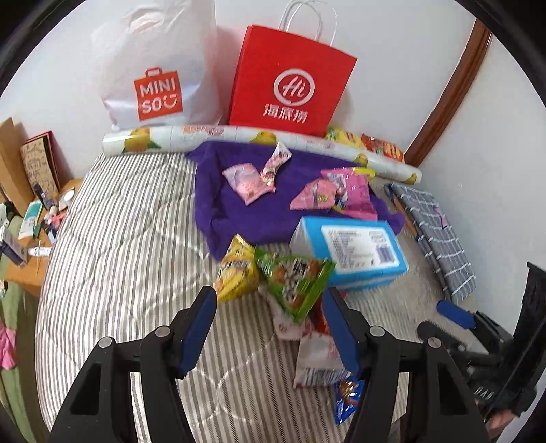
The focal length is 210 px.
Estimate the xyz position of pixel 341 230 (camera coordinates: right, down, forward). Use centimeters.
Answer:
(9.2, -0.8, 25.4)

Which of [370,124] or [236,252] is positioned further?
[370,124]

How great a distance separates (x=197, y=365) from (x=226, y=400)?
0.156ft

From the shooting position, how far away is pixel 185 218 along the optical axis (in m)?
0.280

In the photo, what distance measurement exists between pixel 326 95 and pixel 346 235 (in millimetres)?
321

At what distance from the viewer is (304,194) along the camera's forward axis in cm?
32.2

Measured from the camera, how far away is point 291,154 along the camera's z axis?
407 mm

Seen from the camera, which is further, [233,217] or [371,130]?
[371,130]

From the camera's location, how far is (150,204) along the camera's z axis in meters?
0.279

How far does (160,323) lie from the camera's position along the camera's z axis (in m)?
0.188

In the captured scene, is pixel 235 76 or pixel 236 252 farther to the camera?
pixel 235 76

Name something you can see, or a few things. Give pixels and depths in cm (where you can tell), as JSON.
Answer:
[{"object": "red-and-white packet", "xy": [319, 364], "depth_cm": 18.4}, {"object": "green packet", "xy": [295, 282], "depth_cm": 20.3}, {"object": "white bag", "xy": [156, 67]}, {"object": "purple cloth", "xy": [218, 211], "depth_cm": 25.7}, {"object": "yellow packet", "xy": [237, 272], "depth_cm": 19.6}, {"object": "striped bed", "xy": [119, 238], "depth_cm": 23.2}]

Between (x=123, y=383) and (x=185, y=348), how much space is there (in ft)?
0.105

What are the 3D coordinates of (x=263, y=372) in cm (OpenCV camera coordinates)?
(-0.6, 14.2, 18.6)

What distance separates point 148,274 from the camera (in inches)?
8.56

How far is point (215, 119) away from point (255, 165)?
144 mm

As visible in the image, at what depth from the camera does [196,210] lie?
242 millimetres

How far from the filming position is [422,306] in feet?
0.941
